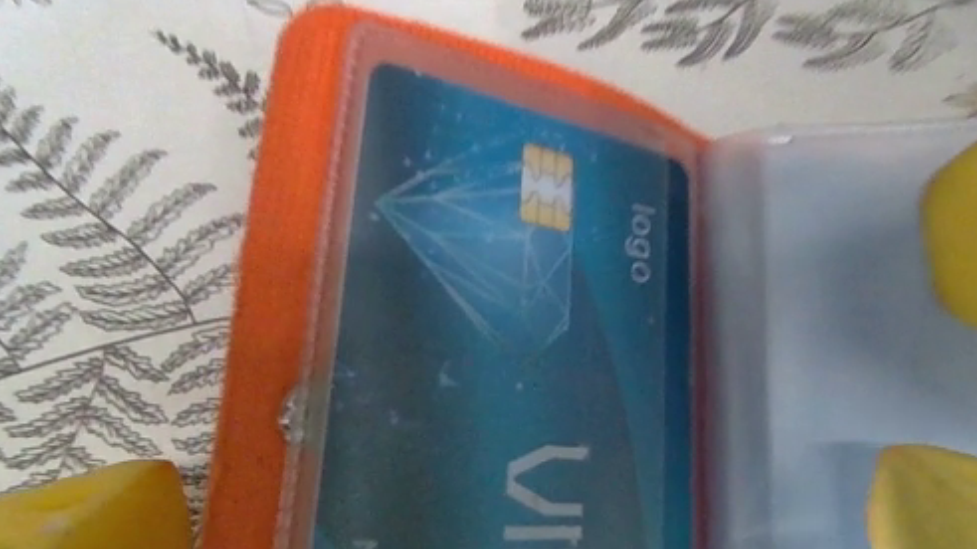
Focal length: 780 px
What's the sideways correction so the jaws line up with the blue VIP credit card located at (502, 510)? Report lengths in cm.
Left by 0.3 cm
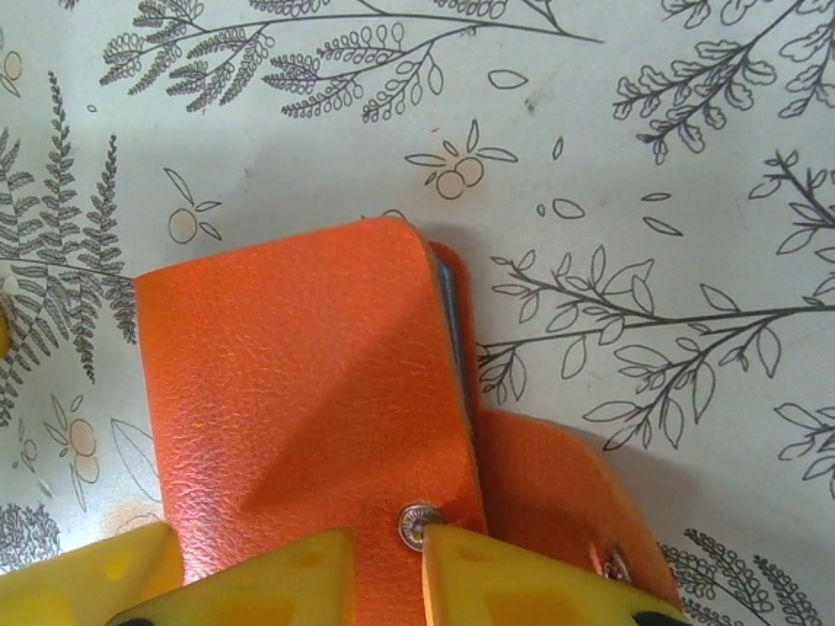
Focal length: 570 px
What's the sideways correction so the jaws line up with the flowery table cover located at (627, 156)? Report lengths in cm.
Right by 3.6 cm
